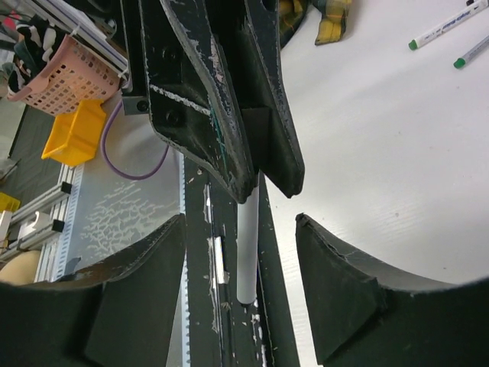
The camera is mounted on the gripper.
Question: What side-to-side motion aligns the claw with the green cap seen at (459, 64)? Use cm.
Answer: Right by 26.1cm.

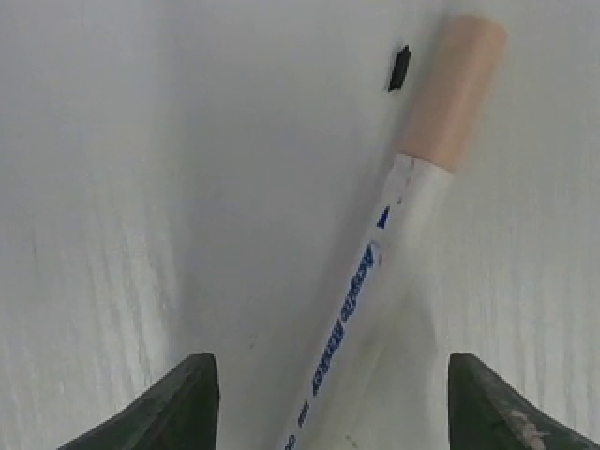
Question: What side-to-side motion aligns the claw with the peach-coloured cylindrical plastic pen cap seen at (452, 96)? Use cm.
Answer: Right by 2.6cm.

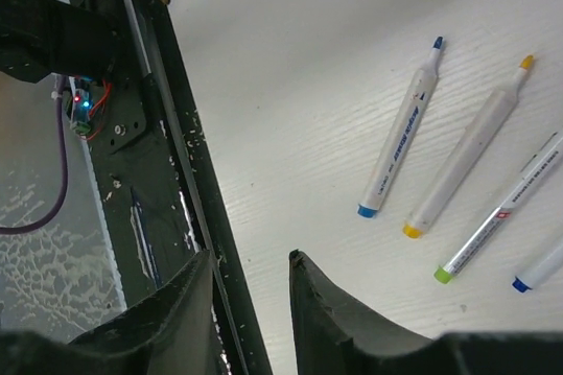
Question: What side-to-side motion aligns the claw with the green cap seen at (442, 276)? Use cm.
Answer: Right by 10.9cm.

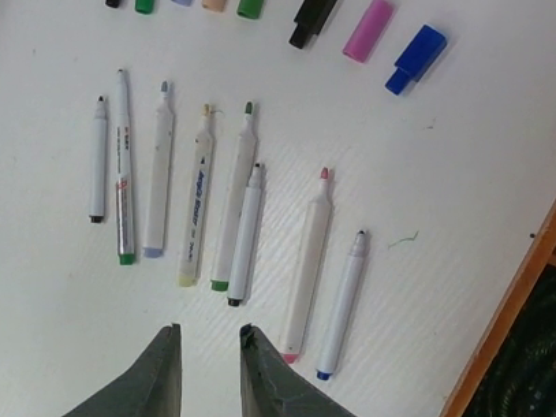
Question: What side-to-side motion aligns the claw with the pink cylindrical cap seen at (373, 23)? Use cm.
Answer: Right by 8.3cm.

